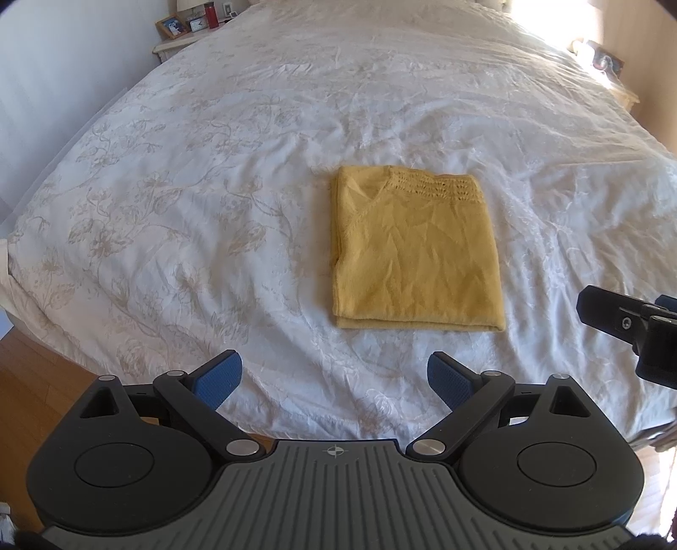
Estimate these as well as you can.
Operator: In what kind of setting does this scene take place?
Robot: A bedroom
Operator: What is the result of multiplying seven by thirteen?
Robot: Ninety-one
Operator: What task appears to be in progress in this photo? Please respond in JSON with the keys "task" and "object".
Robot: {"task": "folding or handling a piece of fabric", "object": "yellow folded cloth item"}
Operator: Kindly provide the distance between the white floral bedspread located at 191,203 and the surface at 459,215. Answer in inches. Round it. Just the number.
Robot: 15
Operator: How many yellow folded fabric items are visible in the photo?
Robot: One item
